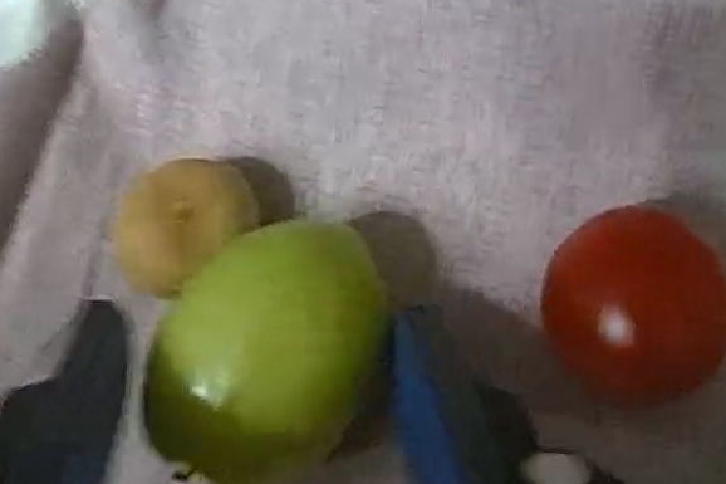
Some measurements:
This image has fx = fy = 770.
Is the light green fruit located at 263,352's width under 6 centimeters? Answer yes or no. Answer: yes
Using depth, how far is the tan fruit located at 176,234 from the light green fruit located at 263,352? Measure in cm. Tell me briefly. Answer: I get 3.3 centimeters.
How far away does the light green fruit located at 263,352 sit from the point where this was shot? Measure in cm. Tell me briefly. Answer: Roughly 10.6 centimeters from the viewpoint.
